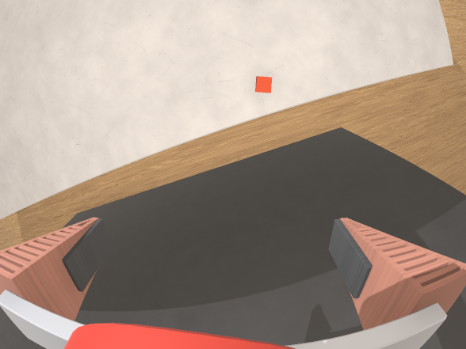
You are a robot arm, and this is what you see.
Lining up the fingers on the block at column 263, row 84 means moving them 44 mm right and 63 mm up.
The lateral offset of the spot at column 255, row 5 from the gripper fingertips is 34 mm right.
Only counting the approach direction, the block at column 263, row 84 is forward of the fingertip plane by 238 mm.
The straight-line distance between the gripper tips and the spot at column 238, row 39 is 277 mm.
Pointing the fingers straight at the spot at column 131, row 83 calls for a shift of 144 mm left and 73 mm up.
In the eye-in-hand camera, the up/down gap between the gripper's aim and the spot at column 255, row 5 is 177 mm up.
